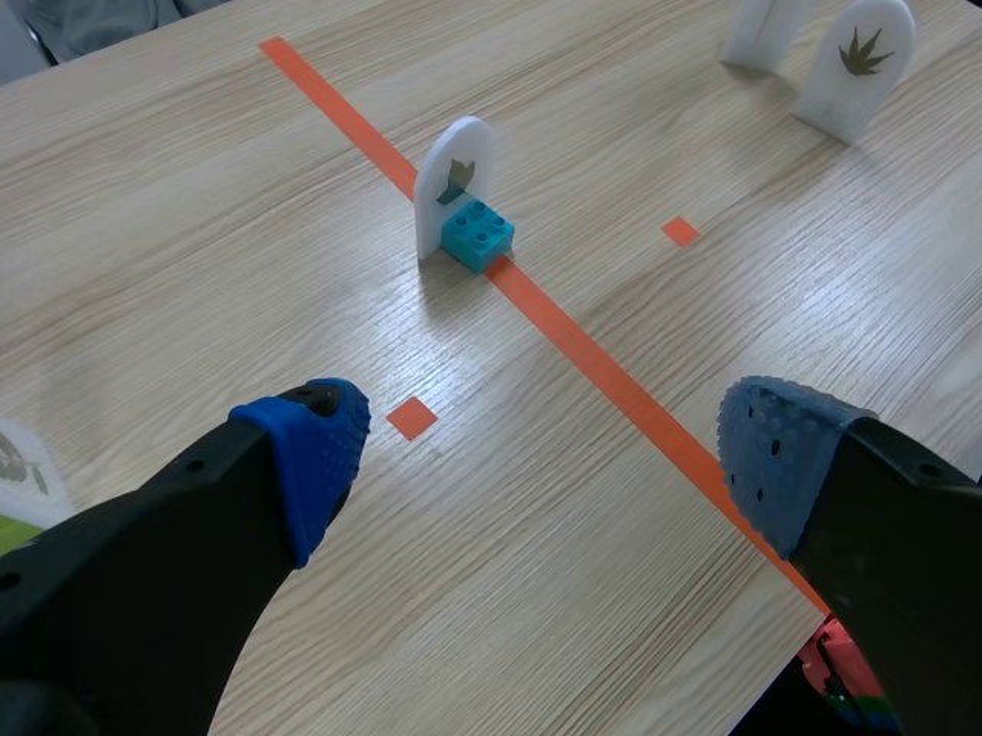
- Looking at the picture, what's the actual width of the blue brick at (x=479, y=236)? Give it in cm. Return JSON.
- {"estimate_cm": 3.6}
